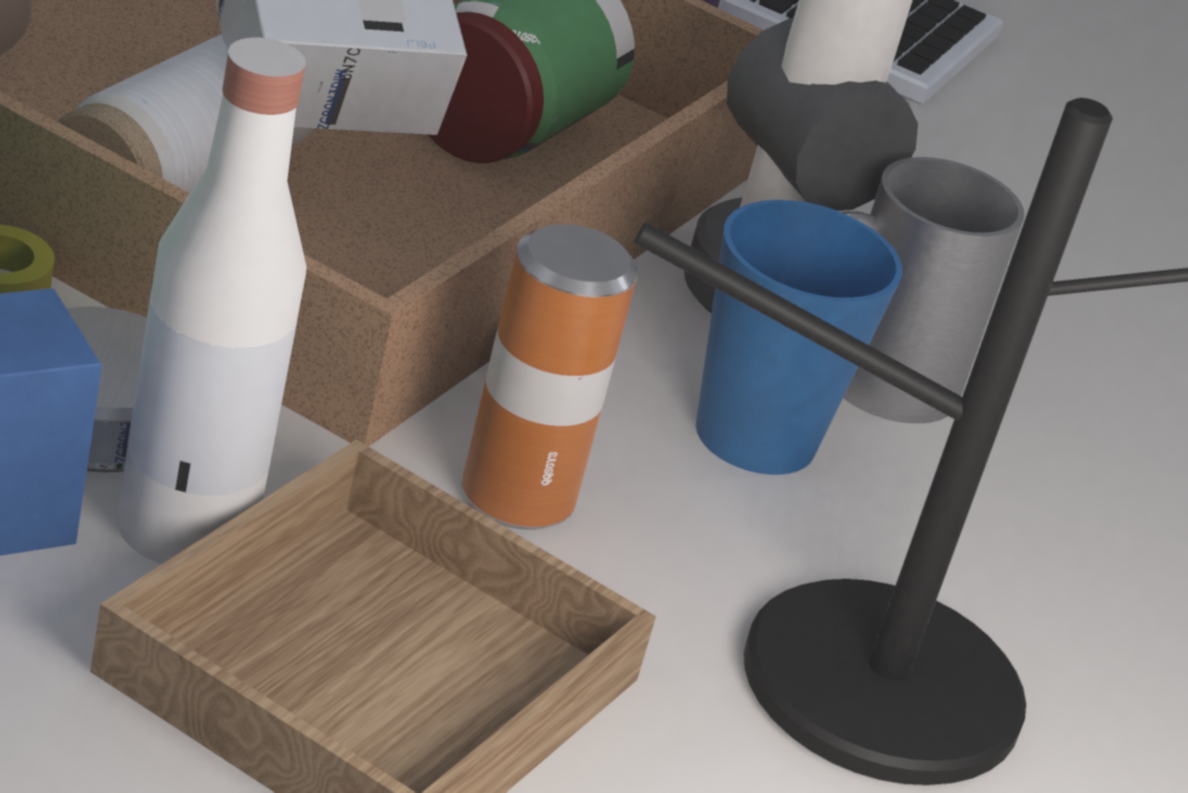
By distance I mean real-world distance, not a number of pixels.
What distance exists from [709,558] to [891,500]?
4.57 inches

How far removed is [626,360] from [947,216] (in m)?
0.178

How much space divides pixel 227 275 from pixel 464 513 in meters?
0.162

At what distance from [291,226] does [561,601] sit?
7.88 inches

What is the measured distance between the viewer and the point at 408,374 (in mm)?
1290

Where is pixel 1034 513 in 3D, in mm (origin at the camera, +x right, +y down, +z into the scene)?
(213, 57, 1362)

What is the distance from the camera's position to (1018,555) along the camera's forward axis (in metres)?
1.330

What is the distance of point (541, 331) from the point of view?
47.27 inches

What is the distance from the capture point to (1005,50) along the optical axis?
178.3 cm

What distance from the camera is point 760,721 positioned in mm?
1189

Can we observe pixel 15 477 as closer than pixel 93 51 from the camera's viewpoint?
Yes

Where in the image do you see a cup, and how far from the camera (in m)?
[768,364], 1.297 m

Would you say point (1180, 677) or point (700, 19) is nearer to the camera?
point (1180, 677)

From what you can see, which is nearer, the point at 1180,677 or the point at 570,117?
the point at 1180,677

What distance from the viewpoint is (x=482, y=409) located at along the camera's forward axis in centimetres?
124.5

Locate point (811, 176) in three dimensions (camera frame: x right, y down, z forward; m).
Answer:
(0.107, -0.108, 1.384)

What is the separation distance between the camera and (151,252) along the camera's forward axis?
51.39 inches

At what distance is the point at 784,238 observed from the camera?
1.343 m

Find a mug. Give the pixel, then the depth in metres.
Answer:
(936,276), 1.355 metres
